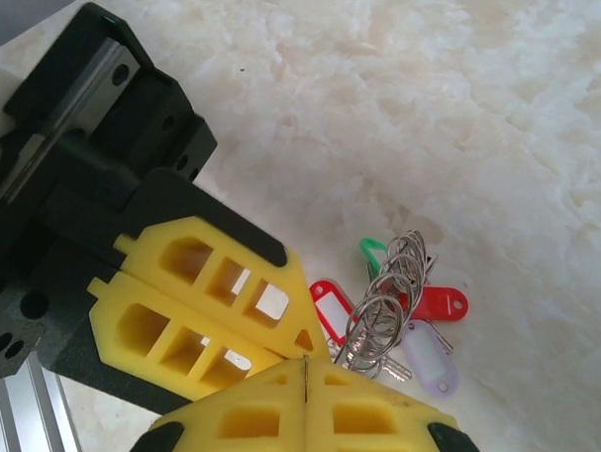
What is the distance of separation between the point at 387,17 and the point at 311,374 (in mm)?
382

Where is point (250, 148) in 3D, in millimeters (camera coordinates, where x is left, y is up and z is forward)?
(44, 68, 342)

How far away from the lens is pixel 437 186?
28.8 centimetres

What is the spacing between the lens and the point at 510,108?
0.303 m

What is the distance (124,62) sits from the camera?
4.07 inches

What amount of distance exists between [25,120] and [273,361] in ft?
0.275

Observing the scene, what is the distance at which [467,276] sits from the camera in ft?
0.842

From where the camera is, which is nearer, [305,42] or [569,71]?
[569,71]

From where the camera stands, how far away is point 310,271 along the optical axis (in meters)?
0.282

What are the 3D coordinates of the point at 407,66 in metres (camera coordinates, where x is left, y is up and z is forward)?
(-0.094, 0.140, 0.343)

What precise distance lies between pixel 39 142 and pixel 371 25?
0.355 m

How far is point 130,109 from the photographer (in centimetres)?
11.6

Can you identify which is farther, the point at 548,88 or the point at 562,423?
the point at 548,88

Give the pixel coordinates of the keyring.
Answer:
(381, 313)

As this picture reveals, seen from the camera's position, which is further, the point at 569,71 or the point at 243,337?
the point at 569,71

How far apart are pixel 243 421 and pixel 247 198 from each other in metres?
0.257

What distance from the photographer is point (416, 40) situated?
35.3cm

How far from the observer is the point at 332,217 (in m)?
0.296
